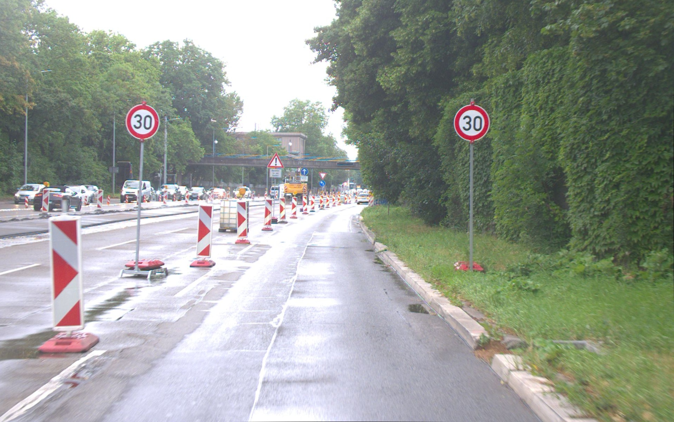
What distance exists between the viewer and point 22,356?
1126cm

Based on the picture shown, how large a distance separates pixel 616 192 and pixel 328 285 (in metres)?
5.14

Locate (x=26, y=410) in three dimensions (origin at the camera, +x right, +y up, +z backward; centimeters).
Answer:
(-212, -139, -827)

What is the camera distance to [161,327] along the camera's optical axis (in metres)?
13.5

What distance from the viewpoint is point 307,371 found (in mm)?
10127

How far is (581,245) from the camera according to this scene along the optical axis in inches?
888

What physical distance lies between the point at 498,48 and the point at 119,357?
82.0 ft

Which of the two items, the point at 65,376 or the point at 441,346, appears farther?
the point at 441,346

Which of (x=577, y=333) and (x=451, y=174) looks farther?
(x=451, y=174)

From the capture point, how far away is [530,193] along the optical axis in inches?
961

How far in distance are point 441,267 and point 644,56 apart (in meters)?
5.15

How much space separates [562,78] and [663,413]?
1859 cm

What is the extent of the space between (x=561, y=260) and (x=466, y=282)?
11.2 ft

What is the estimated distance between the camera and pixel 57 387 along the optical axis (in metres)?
9.19

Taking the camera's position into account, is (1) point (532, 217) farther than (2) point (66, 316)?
Yes

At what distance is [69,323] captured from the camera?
11472 mm

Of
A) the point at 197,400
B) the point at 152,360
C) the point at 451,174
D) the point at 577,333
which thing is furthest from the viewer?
the point at 451,174

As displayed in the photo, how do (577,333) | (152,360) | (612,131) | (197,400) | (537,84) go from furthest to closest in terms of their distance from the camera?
(537,84), (612,131), (577,333), (152,360), (197,400)

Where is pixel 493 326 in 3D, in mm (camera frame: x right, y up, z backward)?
(1627, -1213, -12327)

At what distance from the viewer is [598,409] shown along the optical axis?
7787mm

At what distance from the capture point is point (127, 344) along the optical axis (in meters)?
11.8

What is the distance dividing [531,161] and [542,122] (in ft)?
6.79

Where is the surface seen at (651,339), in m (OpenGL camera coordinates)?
(2.69, -1.12, -10.22)
